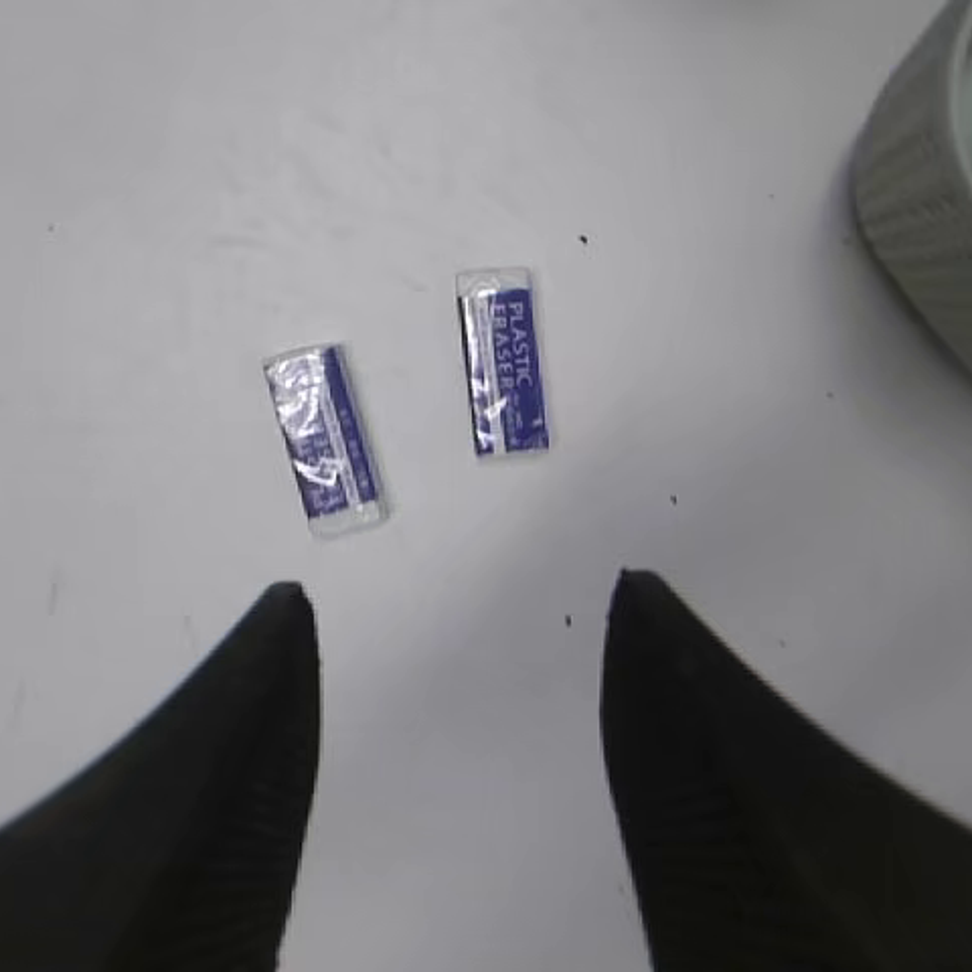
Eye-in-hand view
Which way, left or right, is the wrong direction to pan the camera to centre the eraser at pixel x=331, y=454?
right
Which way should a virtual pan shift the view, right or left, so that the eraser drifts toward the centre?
left
